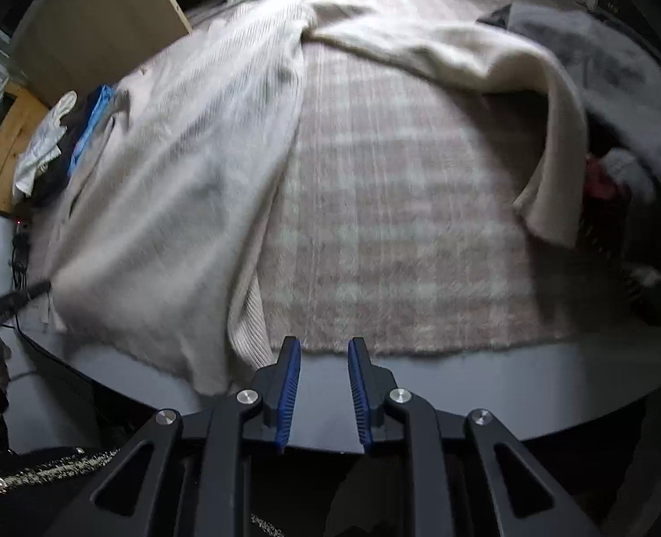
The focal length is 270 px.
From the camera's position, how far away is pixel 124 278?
0.169m

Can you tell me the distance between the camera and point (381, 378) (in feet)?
0.292

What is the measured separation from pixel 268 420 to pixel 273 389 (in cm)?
1.2

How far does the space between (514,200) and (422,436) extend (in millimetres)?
153

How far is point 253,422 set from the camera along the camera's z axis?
0.071 meters

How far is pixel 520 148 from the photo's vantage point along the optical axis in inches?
5.89

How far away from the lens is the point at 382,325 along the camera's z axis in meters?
0.144

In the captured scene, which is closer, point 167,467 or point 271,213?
point 167,467

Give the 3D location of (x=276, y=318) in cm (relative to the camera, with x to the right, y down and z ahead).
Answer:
(-3.1, 2.9, 15.5)

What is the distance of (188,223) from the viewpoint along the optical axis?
0.564ft

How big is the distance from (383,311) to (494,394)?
0.086 meters

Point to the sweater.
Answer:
[180, 190]

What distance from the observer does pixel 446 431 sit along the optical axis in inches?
2.67

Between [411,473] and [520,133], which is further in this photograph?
[520,133]

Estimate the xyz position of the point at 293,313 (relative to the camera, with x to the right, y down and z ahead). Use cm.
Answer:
(-2.1, 2.6, 15.4)

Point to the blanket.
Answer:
(393,243)

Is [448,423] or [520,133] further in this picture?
[520,133]

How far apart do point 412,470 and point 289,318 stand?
11.4cm

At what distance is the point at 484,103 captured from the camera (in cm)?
16.3
